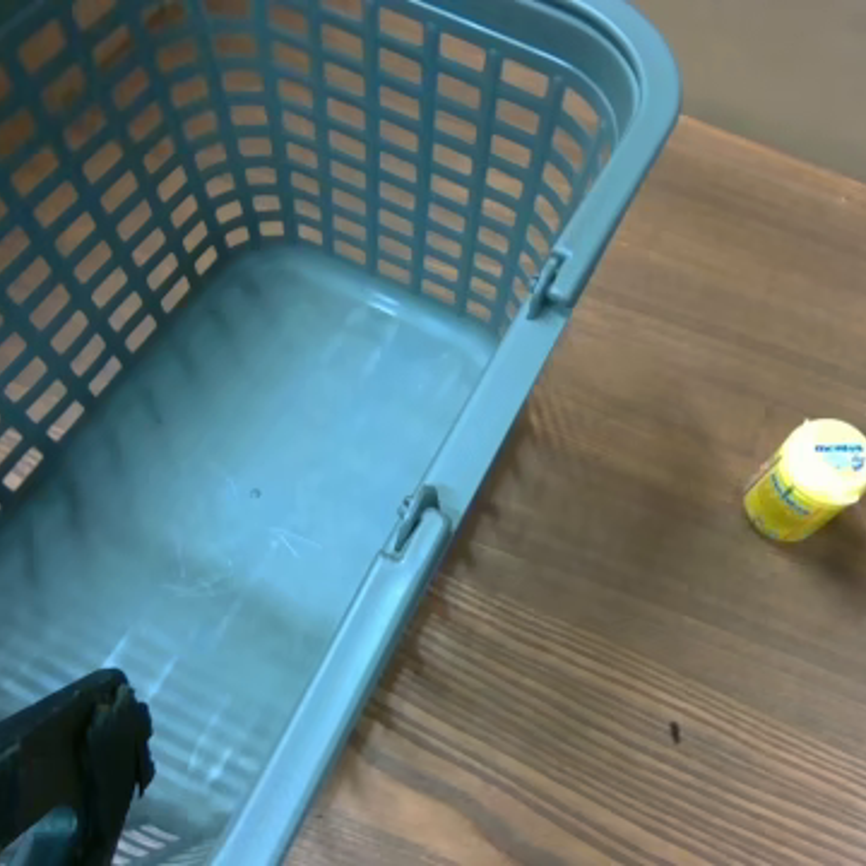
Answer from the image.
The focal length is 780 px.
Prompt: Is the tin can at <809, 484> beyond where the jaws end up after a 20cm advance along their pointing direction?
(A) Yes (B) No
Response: A

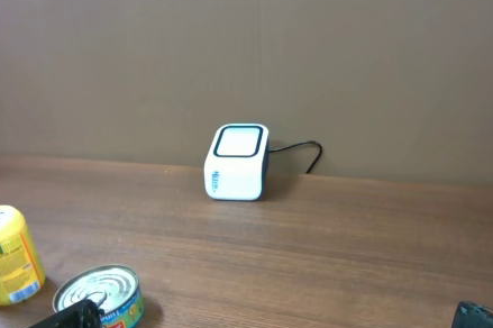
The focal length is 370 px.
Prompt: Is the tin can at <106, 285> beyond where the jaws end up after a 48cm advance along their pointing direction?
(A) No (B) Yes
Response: A

